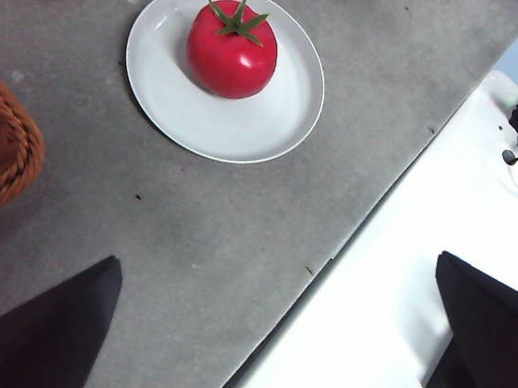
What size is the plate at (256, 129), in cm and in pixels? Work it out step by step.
Physical span ≈ 18.8 cm
Opposite edges: (153, 0), (297, 145)
Span in the image = √((297 - 153)² + (145 - 0)²) = 204 px
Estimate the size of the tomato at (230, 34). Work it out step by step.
Physical span ≈ 8.2 cm
Opposite edges: (229, 0), (234, 97)
Span in the image = √((234 - 229)² + (97 - 0)²) = 97 px
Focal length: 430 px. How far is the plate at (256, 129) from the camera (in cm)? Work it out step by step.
Depth = focal length × physical span / span in the image = 430 × 18.8 / 204 = 39.6 cm
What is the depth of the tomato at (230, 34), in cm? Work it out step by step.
Depth = focal length × physical span / span in the image = 430 × 8.2 / 97 = 36.4 cm
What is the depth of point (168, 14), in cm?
40.4
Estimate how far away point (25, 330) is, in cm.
8.3
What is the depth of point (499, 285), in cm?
9.9
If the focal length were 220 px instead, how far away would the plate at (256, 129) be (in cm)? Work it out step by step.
Depth = focal length × physical span / span in the image = 220 × 18.8 / 204 = 20.3 cm
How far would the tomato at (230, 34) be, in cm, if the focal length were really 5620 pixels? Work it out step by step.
Depth = focal length × physical span / span in the image = 5620 × 8.2 / 97 = 475.1 cm
